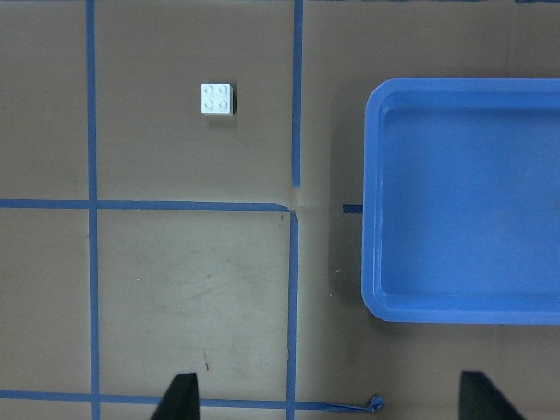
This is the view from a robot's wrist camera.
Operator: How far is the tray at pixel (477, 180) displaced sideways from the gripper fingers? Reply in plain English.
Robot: I need to move sideways to line up with the tray, and the move is 19.0 centimeters right.
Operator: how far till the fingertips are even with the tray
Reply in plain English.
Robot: Along where the gripper points, the separation between its tips and the tray is 34.3 centimeters.
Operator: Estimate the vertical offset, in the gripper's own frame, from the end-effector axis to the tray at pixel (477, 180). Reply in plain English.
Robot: In the end effector's frame, the vertical correction needed to align with the tray at pixel (477, 180) is 6.9 centimeters up.
